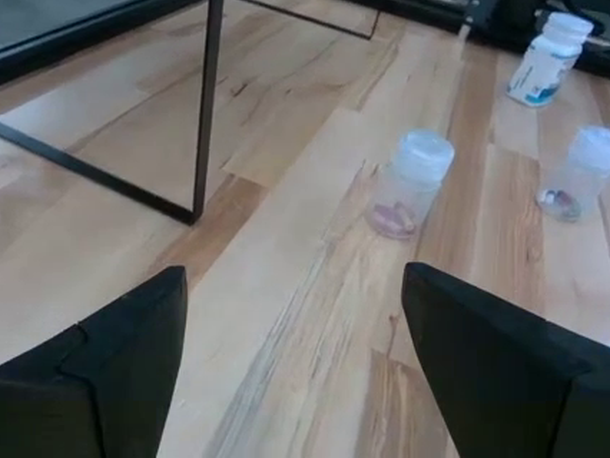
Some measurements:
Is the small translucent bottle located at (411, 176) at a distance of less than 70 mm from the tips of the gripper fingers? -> no
